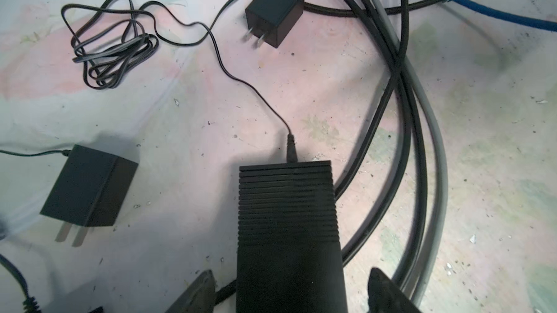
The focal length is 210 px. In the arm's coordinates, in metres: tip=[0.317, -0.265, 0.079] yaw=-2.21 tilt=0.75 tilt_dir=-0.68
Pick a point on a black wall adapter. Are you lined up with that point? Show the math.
Black wall adapter: pixel (276, 9)
Going straight down, the gripper lands at: (285, 263)
Offset right in the picture ≈ -0.007 m
Offset up in the picture ≈ 0.194 m
Picture right, in the arm's axes = (cos(yaw), sin(yaw)) = (cos(-2.21), sin(-2.21)) = (-0.597, -0.803)
Picture up, in the arm's axes = (-sin(yaw), cos(yaw)) = (0.803, -0.597)
Move = offset right · picture right + offset up · picture up = -0.007 · (-0.597, -0.803) + 0.194 · (0.803, -0.597) = (0.160, -0.110) m
New position = tip + move = (0.317, -0.265) + (0.160, -0.110) = (0.477, -0.375) m
Distance to move = √(0.160² + (-0.110)²) = 0.194 m
Lined up (within 0.02 m)? 0.194 ≥ 0.02, so no
